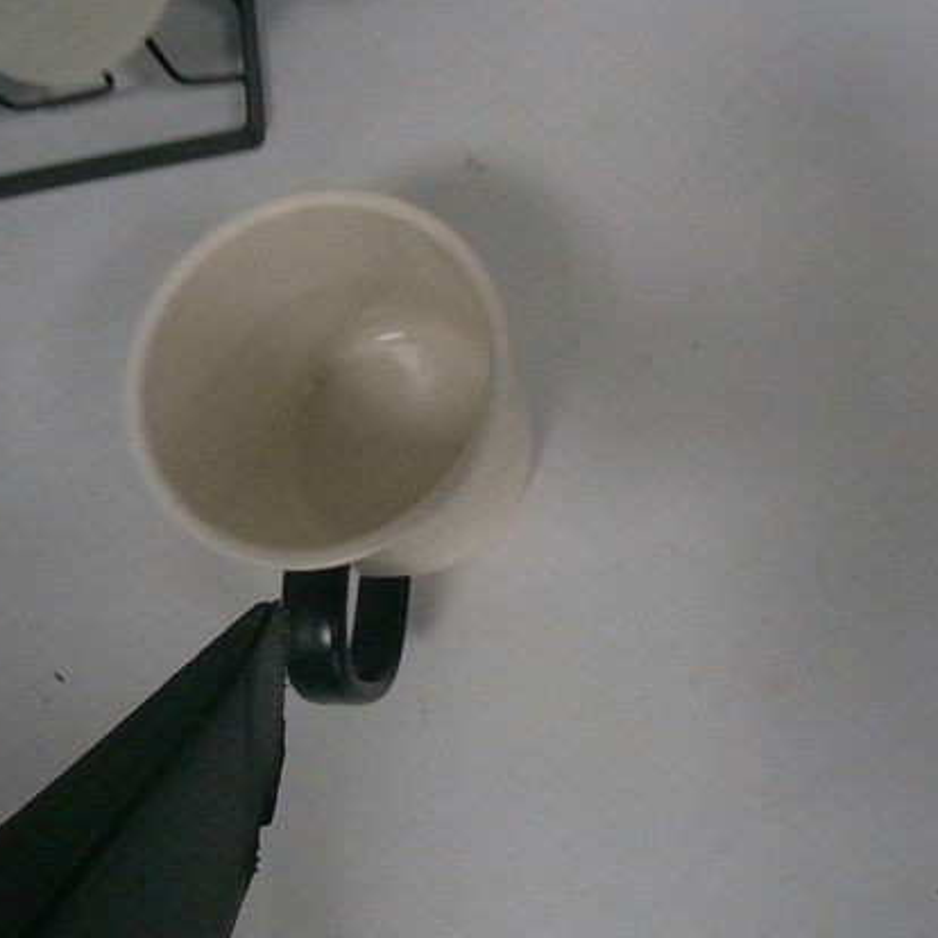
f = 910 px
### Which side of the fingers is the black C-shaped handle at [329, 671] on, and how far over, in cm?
left by 5.9

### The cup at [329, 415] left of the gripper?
Yes.

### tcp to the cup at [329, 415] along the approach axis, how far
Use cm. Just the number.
17.9

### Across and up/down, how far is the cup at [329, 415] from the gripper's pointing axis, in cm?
left by 7.9, down by 8.2

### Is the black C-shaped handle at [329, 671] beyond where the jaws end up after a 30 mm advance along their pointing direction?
Yes.

